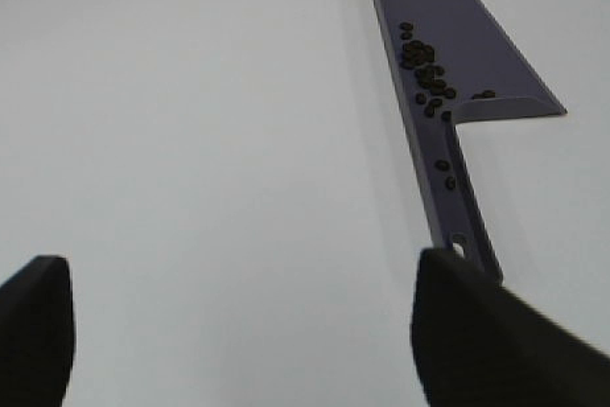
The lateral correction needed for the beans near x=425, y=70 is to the right.
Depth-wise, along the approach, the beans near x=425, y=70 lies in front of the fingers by 363 mm.
